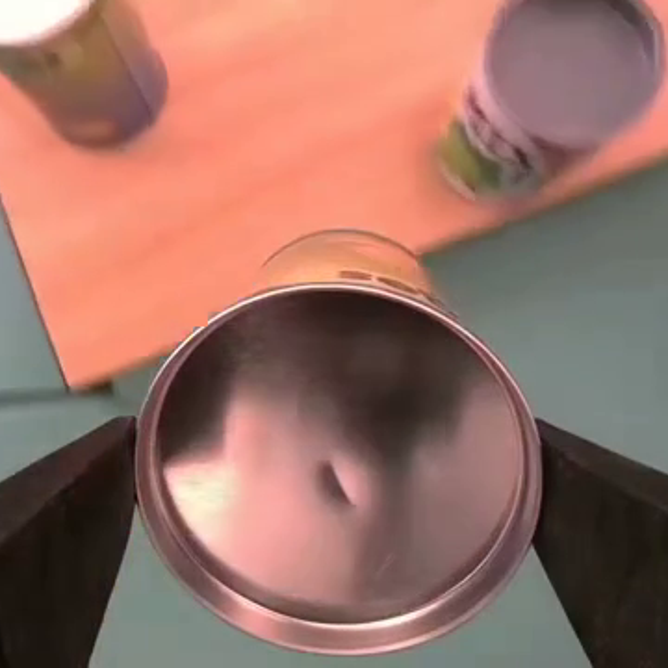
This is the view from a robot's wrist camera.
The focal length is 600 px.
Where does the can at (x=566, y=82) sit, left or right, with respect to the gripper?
Right
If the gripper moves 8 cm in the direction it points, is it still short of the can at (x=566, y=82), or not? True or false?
True
